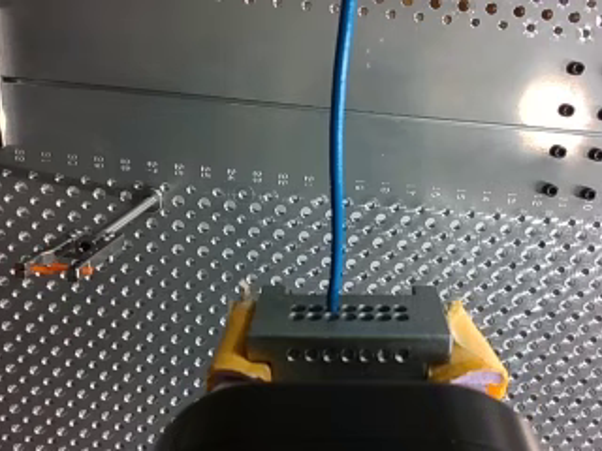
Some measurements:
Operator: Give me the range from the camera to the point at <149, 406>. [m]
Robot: The point at <149, 406> sits about 0.504 metres away.
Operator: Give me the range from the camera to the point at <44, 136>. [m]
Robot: The point at <44, 136> sits about 0.443 metres away.
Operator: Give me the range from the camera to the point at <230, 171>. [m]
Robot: The point at <230, 171> sits about 0.443 metres away.
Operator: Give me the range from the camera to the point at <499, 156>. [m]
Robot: The point at <499, 156> sits about 0.426 metres away.
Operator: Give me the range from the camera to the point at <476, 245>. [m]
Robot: The point at <476, 245> sits about 0.447 metres away.
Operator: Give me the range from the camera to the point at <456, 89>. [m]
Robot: The point at <456, 89> sits about 0.415 metres away.
